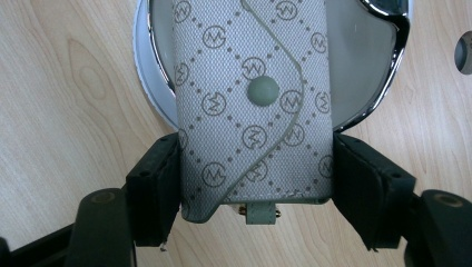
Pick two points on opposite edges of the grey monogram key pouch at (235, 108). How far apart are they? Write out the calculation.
True size ≈ 5.4 cm
Opposite edges: (178, 111), (330, 104)
Size in pixels = sqrt((330 - 178)^2 + (111 - 104)^2) = 152 px
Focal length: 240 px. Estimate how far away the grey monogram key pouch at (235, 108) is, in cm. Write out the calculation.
Distance = focal length * true size / size in pixels = 240 * 5.4 / 152 = 8.5 cm
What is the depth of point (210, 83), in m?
0.082
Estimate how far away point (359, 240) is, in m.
0.274
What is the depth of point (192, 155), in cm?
8.4
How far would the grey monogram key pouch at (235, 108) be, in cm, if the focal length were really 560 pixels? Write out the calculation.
Distance = focal length * true size / size in pixels = 560 * 5.4 / 152 = 19.9 cm
